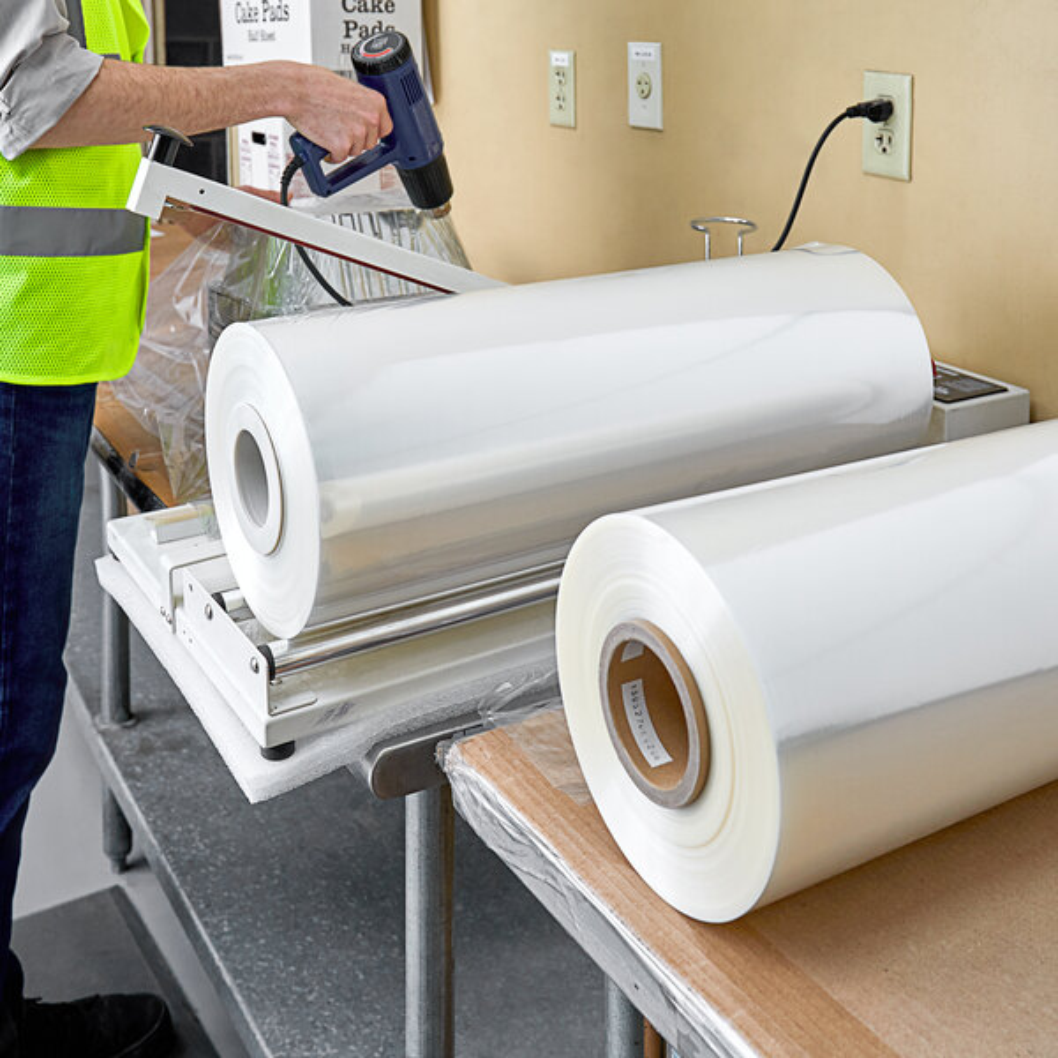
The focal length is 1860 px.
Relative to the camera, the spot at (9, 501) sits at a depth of 1.57 m.
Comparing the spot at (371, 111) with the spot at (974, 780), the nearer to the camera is the spot at (974, 780).
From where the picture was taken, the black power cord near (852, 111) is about 1.60 m away.
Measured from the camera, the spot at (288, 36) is 2.20 m away.
